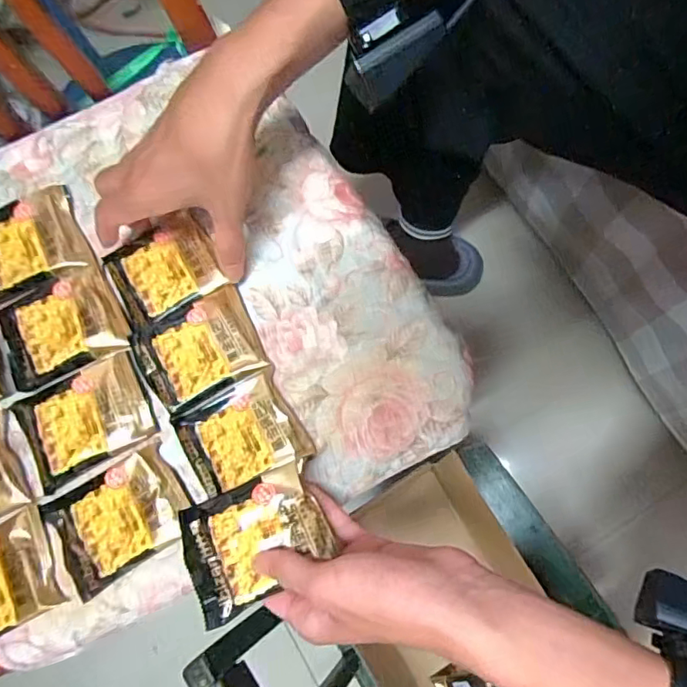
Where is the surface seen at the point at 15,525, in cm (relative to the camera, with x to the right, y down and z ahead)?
(-23.0, 13.2, 41.1)

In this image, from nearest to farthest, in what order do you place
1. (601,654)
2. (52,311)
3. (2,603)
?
(601,654) → (2,603) → (52,311)

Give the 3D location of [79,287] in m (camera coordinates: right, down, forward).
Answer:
(-0.203, -0.042, 0.456)

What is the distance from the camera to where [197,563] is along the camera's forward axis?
342mm

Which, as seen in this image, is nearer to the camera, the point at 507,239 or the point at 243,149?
the point at 243,149

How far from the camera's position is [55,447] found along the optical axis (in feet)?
1.378

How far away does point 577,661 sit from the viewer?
226mm

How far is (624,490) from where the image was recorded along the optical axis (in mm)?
762

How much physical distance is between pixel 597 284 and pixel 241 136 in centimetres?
55.0

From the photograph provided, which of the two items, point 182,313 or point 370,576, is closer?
point 370,576

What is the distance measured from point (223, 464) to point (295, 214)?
0.210 metres

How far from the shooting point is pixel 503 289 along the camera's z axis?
873 mm

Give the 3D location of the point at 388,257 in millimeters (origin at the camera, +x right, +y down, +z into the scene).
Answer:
(40, -69, 432)

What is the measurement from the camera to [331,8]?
1.037 ft

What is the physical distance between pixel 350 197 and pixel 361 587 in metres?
0.312

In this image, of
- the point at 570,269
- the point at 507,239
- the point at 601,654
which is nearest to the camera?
the point at 601,654

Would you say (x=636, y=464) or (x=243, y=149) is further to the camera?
(x=636, y=464)

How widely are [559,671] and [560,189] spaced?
54.5 cm

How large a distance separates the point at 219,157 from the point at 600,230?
465 mm

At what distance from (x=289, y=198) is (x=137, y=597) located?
1.070 ft

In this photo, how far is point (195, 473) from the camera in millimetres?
407

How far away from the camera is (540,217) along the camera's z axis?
72.1cm

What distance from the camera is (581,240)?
0.658 m
